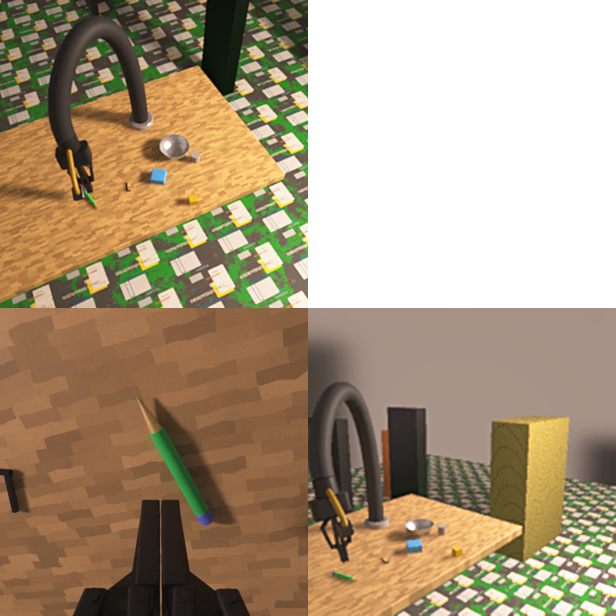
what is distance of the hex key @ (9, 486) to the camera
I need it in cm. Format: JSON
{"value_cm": 19.2}
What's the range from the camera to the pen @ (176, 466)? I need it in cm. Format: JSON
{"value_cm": 16.3}
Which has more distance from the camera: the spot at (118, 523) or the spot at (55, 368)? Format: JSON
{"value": "spot at (118, 523)"}
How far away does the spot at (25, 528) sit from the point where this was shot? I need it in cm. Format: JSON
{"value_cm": 21.2}
